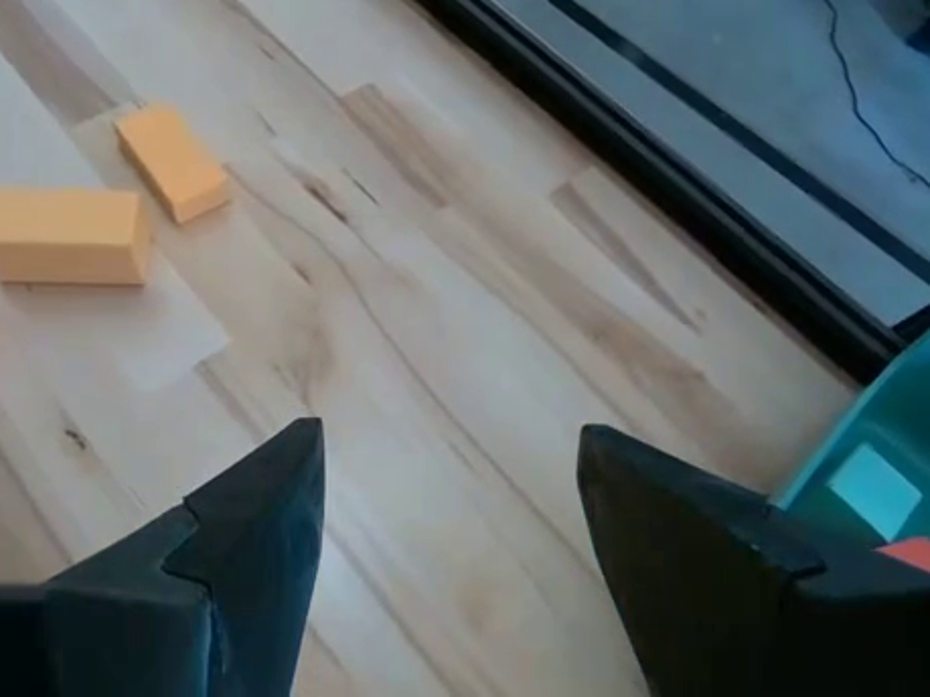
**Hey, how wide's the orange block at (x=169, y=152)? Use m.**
0.033

